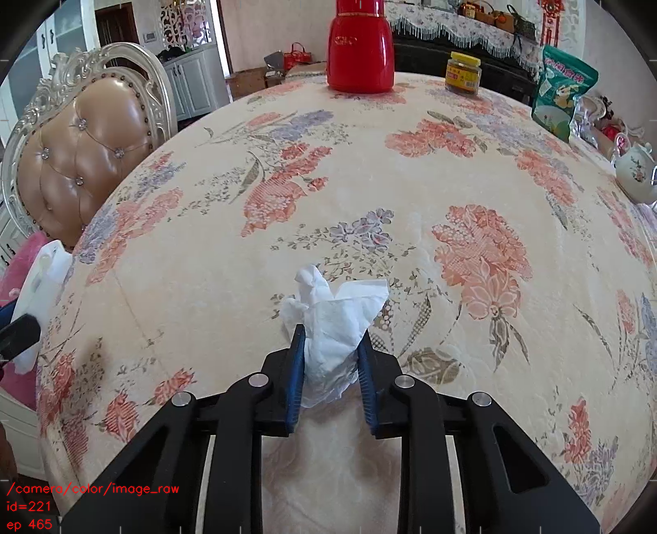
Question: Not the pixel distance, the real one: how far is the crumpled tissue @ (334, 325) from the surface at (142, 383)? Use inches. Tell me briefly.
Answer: Best guess: 5.3 inches.

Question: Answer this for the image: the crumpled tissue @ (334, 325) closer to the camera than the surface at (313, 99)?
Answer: yes

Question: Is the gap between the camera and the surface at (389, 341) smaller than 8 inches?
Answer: yes

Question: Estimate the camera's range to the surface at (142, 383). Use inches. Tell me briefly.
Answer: Roughly 4.7 inches from the viewpoint.

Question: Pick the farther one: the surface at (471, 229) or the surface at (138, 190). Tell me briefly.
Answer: The surface at (138, 190), by depth.

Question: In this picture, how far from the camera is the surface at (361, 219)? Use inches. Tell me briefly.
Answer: I'd estimate 7.5 inches.

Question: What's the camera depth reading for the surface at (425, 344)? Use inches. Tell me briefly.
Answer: Approximately 5.2 inches.

